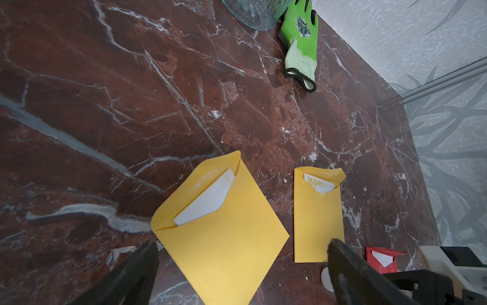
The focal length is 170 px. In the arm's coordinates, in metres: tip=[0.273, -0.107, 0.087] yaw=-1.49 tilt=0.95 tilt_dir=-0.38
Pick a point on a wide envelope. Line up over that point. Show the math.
Wide envelope: at (226, 263)
Going straight down, the gripper lands at: (198, 236)
Offset right in the picture ~ 0.029 m
Offset up in the picture ~ -0.024 m
Picture right, in the arm's axes = (cos(yaw), sin(yaw)) = (cos(-1.49), sin(-1.49)) = (0.081, -0.997)
Picture up, in the arm's axes = (-sin(yaw), cos(yaw)) = (0.997, 0.081)
Move = offset right * picture right + offset up * picture up = 0.029 * (0.081, -0.997) + (-0.024) * (0.997, 0.081) = (-0.022, -0.031) m
New position = tip + move = (0.273, -0.107) + (-0.022, -0.031) = (0.251, -0.138) m
Distance to move = sqrt((-0.022)**2 + (-0.031)**2) = 0.038 m
Lined up before moving (within 0.02 m)? 0.038 >= 0.02, so no
